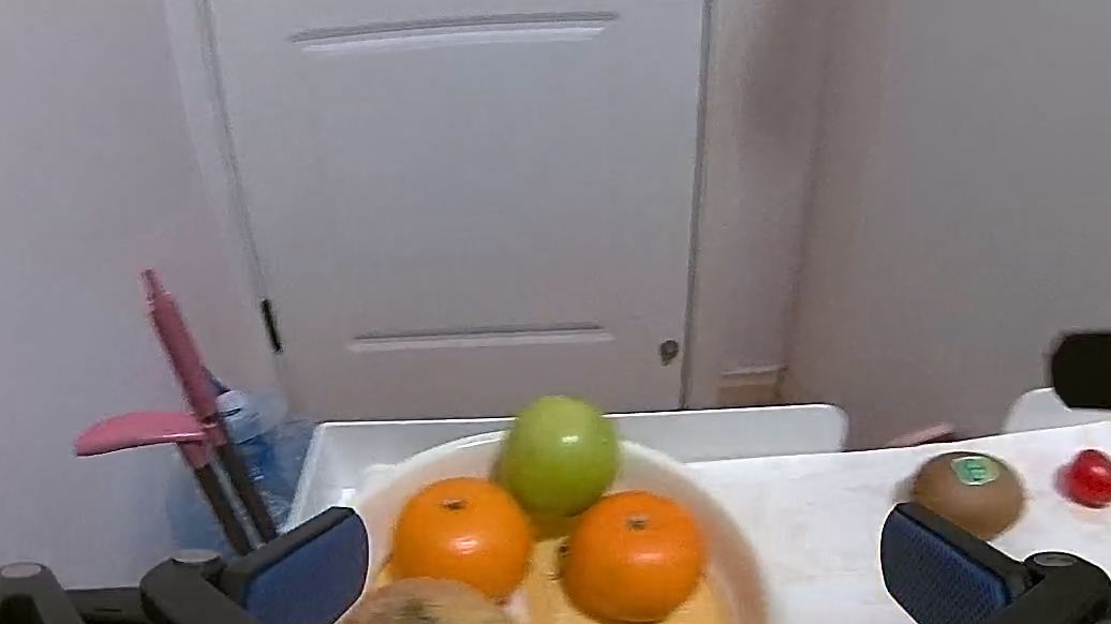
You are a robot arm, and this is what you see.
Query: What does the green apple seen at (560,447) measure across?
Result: 5.1 centimetres.
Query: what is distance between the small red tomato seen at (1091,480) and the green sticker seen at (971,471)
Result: 8.7 centimetres.
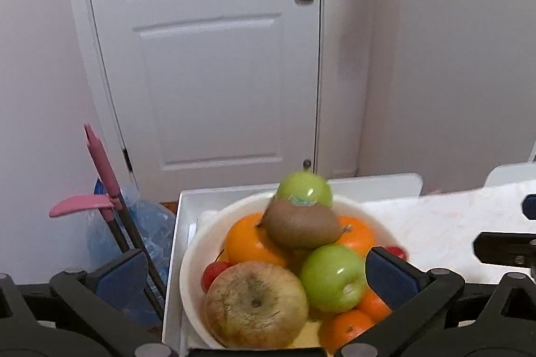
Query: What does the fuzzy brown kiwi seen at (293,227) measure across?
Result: 3.3 centimetres.
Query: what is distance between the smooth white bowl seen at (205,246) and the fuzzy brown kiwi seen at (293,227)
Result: 9.1 centimetres.
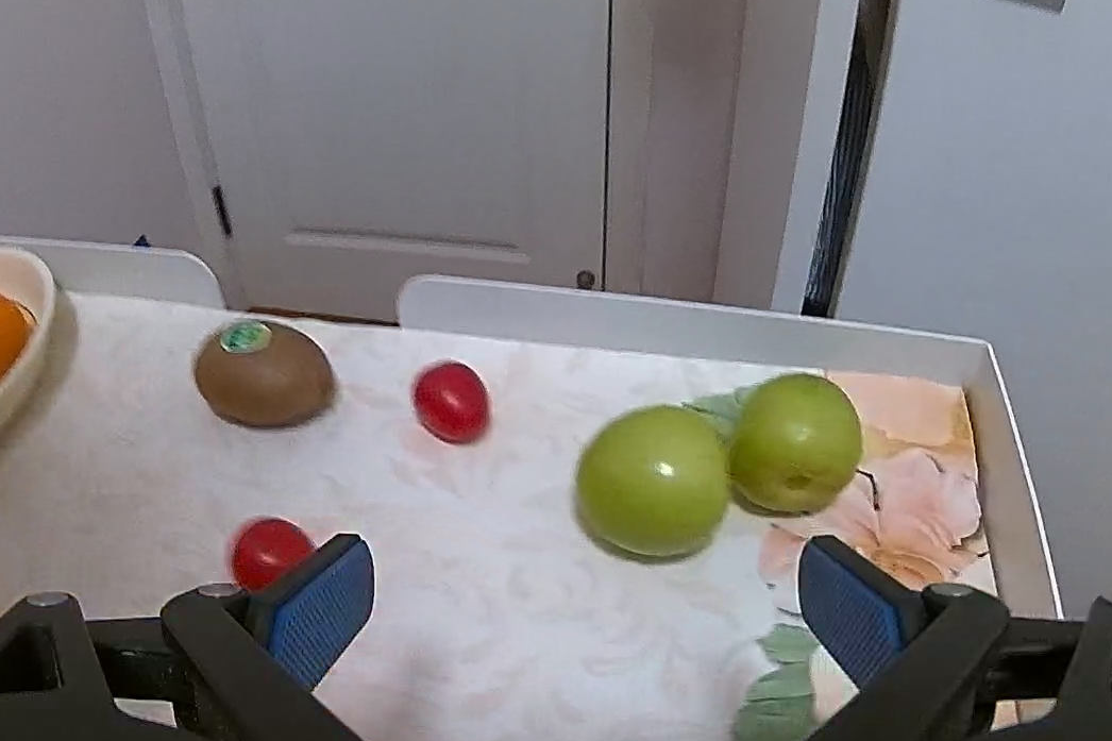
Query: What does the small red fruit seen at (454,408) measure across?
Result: 2.9 centimetres.
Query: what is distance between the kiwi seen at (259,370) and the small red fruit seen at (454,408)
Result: 8.3 centimetres.
